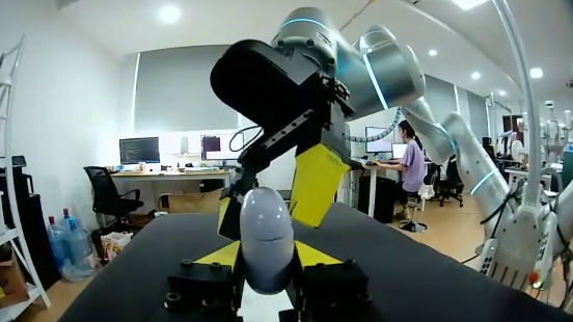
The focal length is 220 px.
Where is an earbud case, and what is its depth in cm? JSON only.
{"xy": [265, 238], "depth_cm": 9.0}
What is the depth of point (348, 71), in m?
0.285
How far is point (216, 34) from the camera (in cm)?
241.7
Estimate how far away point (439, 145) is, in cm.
53.8
